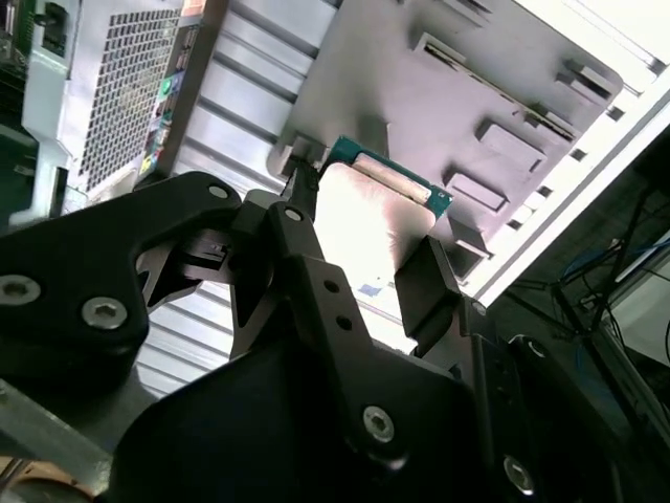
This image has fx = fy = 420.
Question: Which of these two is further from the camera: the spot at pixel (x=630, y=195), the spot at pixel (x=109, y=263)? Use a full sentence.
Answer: Comparing the spot at pixel (x=630, y=195) with the spot at pixel (x=109, y=263), the object at greater depth is the spot at pixel (x=630, y=195).

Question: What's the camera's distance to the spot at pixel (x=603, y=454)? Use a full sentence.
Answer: From where the picture was taken, the spot at pixel (x=603, y=454) is about 8.5 centimetres away.

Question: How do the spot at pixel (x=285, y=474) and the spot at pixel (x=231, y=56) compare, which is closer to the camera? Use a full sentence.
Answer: Of the spot at pixel (x=285, y=474) and the spot at pixel (x=231, y=56), the lower depth value goes to the spot at pixel (x=285, y=474).

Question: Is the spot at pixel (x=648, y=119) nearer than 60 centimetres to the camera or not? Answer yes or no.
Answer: yes

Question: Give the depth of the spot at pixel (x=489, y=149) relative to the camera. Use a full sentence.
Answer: From the lens, the spot at pixel (x=489, y=149) is about 34.6 centimetres away.

